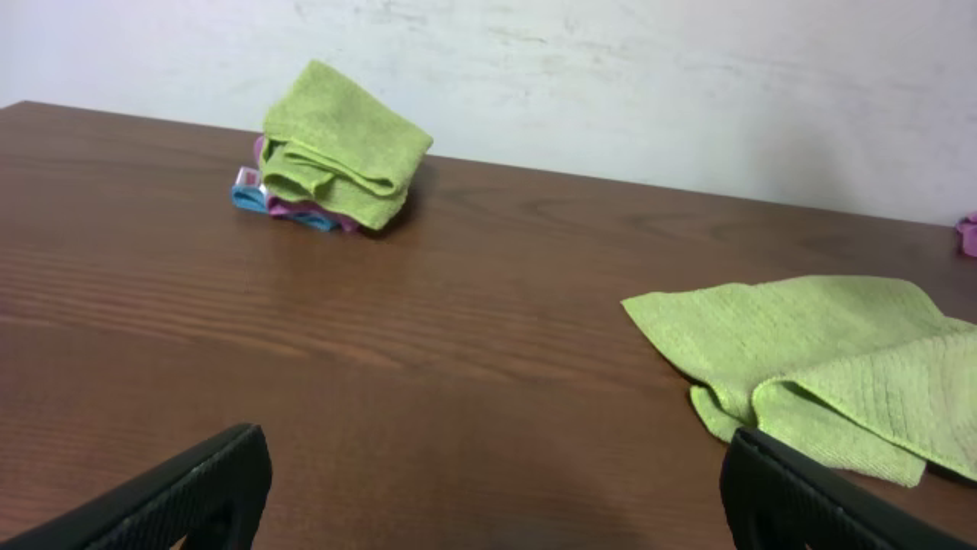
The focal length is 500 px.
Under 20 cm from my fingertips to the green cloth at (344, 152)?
no
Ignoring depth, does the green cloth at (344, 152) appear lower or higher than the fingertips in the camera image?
higher
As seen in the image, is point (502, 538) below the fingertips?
yes
